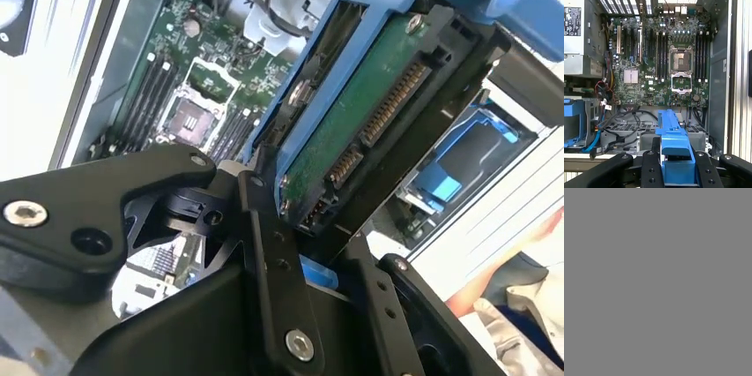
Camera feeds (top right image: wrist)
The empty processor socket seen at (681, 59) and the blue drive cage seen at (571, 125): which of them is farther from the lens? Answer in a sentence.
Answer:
Measured from the camera, the farther of the empty processor socket seen at (681, 59) and the blue drive cage seen at (571, 125) is the empty processor socket.
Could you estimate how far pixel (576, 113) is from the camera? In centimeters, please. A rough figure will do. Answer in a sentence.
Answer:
In this image, the depth of pixel (576, 113) is roughly 39 cm.
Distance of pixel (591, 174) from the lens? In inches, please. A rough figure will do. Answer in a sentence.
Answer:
From the lens, pixel (591, 174) is about 3 in away.
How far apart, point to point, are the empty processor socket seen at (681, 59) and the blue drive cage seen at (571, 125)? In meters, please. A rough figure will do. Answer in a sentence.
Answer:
The actual distance between the empty processor socket seen at (681, 59) and the blue drive cage seen at (571, 125) is close to 0.38 m.
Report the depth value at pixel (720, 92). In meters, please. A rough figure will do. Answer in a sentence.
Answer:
The depth of pixel (720, 92) is 0.40 m.
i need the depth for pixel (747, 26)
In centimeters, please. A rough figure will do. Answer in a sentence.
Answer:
Pixel (747, 26) has a depth from the camera of 52 cm.
